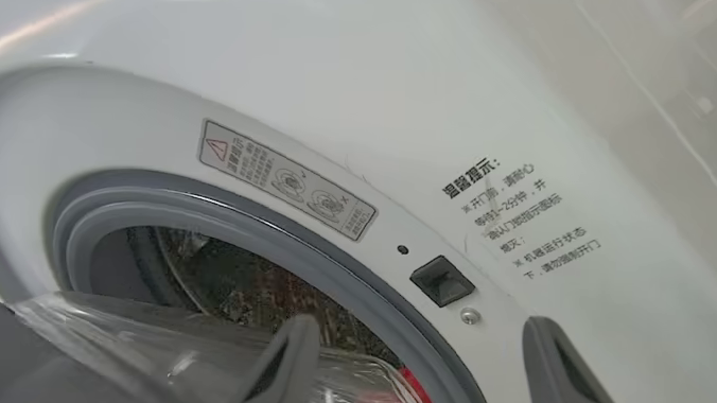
(1) Quick one: depth of the surface at x=383, y=212?
A. 0.14 m B. 0.31 m C. 0.45 m D. 0.21 m
Solution: D
(2) Which object, the surface at x=640, y=130 or the surface at x=132, y=103, has more distance to the camera?
A. the surface at x=132, y=103 B. the surface at x=640, y=130
Solution: A
(3) Between the surface at x=155, y=44 and the surface at x=435, y=282, which is at greater depth?
A. the surface at x=435, y=282 B. the surface at x=155, y=44
Solution: A
(4) Need the closer of the surface at x=100, y=283 and the surface at x=407, y=287 to the camera.
A. the surface at x=100, y=283 B. the surface at x=407, y=287
Solution: B
(5) What's the straight distance from the surface at x=100, y=283 over to the surface at x=132, y=103?
A. 0.71 m B. 0.21 m C. 0.39 m D. 1.32 m
Solution: B
